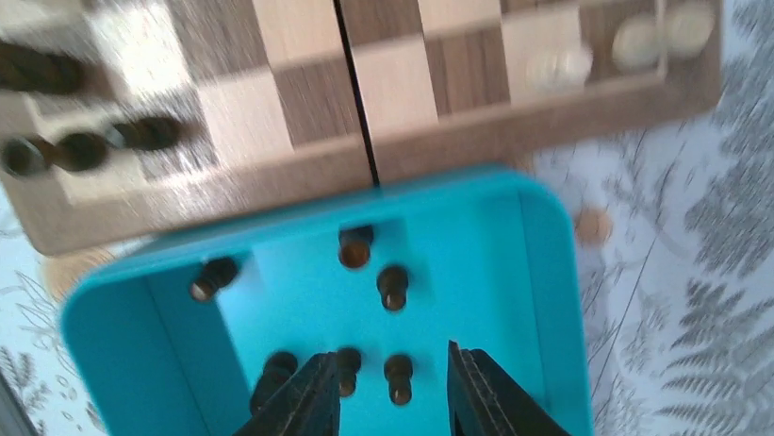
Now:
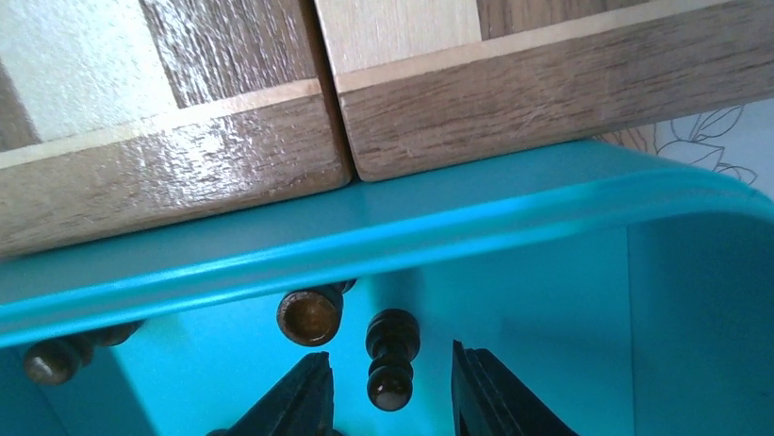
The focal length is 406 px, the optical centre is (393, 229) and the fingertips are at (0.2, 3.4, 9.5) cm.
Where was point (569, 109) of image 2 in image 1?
[479, 149]
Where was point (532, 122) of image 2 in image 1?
[461, 155]
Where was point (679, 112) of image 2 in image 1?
[530, 152]
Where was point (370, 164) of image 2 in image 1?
[385, 175]
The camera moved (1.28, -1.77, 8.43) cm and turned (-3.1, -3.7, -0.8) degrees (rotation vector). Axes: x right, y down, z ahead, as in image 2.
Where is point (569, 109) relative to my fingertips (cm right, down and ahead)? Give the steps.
In image 1: (479, 149)
Lens distortion: small
Corrected for the turn = (479, 149) rotated by (3.1, 3.7, 0.8) degrees = (509, 126)
Disparity in x = 509 - 569 = -60 px
Pixels from centre = 509 - 393 = 116 px
Depth = (focal length * move right - pixels from centre * move ahead) / disparity = (406 * 1.28 - 116 * 8.43) / (-60) = (519.68 - 977.88) / (-60) = -458.2 / (-60) = 7.6 cm
Right of the camera = (x - centre x) * depth / focal length = (569 - 393) * 7.6 / 406 = 3.3 cm
Down from the camera = (y - centre y) * depth / focal length = (109 - 229) * 7.6 / 406 = -2.2 cm
From the fingertips = (right, down, depth) - fingertips = (3.3, -2.2, 7.6) - (0.2, 3.4, 9.5) = (3.1, -5.6, -1.9) cm
Between the fingers? no
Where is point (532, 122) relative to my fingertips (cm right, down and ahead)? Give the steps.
In image 1: (461, 155)
Lens distortion: small
Corrected for the turn = (461, 155) rotated by (3.1, 3.7, 0.8) degrees = (490, 132)
Disparity in x = 490 - 532 = -42 px
Pixels from centre = 490 - 393 = 97 px
Depth = (focal length * move right - pixels from centre * move ahead) / disparity = (406 * 1.28 - 97 * 8.43) / (-42) = (519.68 - 817.71) / (-42) = -298.03 / (-42) = 7.1 cm
Right of the camera = (x - centre x) * depth / focal length = (532 - 393) * 7.1 / 406 = 2.4 cm
Down from the camera = (y - centre y) * depth / focal length = (122 - 229) * 7.1 / 406 = -1.9 cm
From the fingertips = (right, down, depth) - fingertips = (2.4, -1.9, 7.1) - (0.2, 3.4, 9.5) = (2.2, -5.3, -2.4) cm
Between the fingers? no
